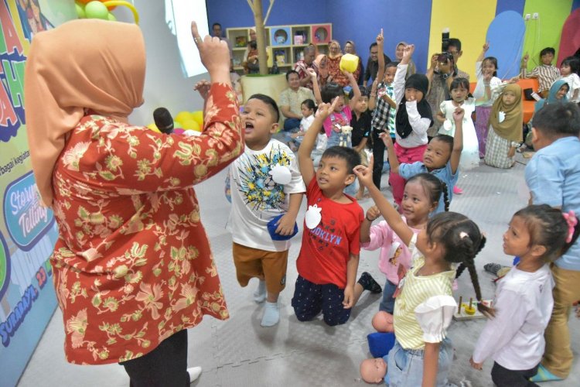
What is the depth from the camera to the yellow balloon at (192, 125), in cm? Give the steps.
Edge pixels: (181, 125), (202, 127)
Real span parallel to the image plane: about 28.1 cm
Apparent span = sqrt((202 - 181)^2 + (127 - 125)^2) = 21 px
Focal length: about 380 px
Depth = focal length * real span / apparent span = 380 * 28.1 / 21 = 508.5 cm
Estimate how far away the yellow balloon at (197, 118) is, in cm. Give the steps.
Edge pixels: (195, 110), (201, 129)
Real span parallel to the image plane: about 28.0 cm
Apparent span = sqrt((201 - 195)^2 + (129 - 110)^2) = 20 px
Depth = focal length * real span / apparent span = 380 * 28.0 / 20 = 532.0 cm
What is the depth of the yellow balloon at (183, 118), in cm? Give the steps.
Edge pixels: (174, 119), (191, 114)
Real span parallel to the image plane: about 25.2 cm
Apparent span = sqrt((191 - 174)^2 + (119 - 114)^2) = 18 px
Depth = focal length * real span / apparent span = 380 * 25.2 / 18 = 532.0 cm
